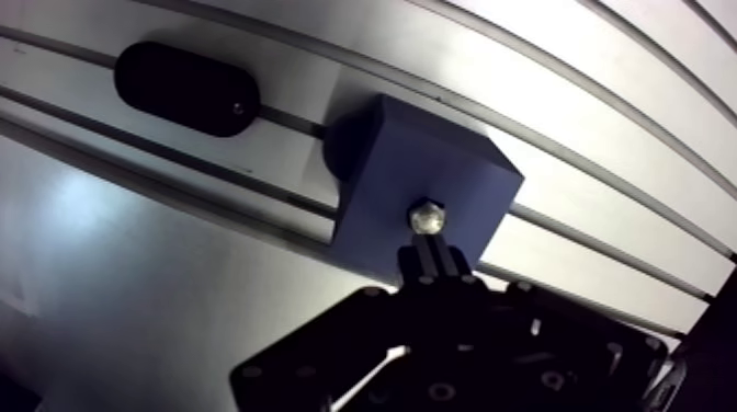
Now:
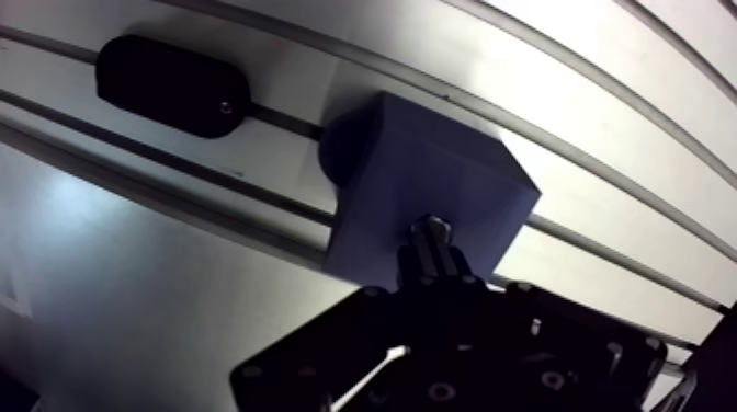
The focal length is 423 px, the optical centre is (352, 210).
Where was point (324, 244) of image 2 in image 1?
[328, 237]
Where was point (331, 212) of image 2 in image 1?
[334, 205]
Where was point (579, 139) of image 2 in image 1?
[561, 136]
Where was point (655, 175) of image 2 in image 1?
[634, 169]
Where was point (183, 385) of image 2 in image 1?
[189, 380]
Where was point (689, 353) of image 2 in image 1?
[677, 342]
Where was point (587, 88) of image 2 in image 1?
[567, 88]
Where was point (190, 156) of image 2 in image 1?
[202, 154]
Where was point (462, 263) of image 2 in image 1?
on the gripper
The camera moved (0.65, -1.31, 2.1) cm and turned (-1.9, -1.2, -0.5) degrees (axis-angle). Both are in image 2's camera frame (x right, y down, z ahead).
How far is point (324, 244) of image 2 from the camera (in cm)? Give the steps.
Same point in image 1: (328, 237)
Lens distortion: small
With the camera's turn undone = (328, 237) rotated by (1.9, 1.2, 0.5) degrees = (337, 223)
Parallax in y = 223 - 244 = -21 px
Pixels from centre = 223 - 210 = 13 px
Depth = (focal length · move down - pixels from centre · move ahead) / parallax = (423 · (-1.31) - 13 · 2.1) / (-21) = (-554.13 - 27.3) / (-21) = -581.43 / (-21) = 27.7 cm
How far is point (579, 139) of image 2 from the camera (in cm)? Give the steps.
Same point in image 1: (561, 136)
Lens distortion: too large to triangulate
Estimated depth ≈ 22.4 cm
